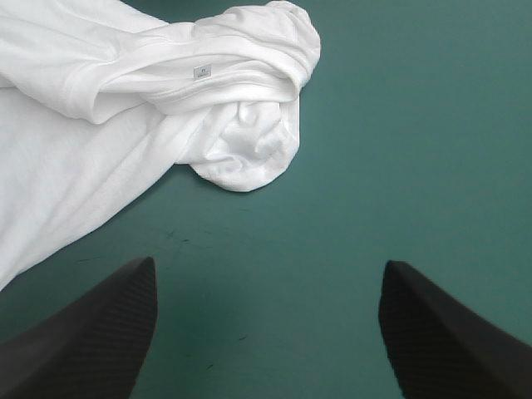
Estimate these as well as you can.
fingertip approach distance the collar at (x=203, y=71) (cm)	26.6
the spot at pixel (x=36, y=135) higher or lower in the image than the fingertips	higher
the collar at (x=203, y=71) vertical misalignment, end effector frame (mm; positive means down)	-35
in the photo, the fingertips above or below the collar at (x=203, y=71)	below
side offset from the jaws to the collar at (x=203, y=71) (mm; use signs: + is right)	-56
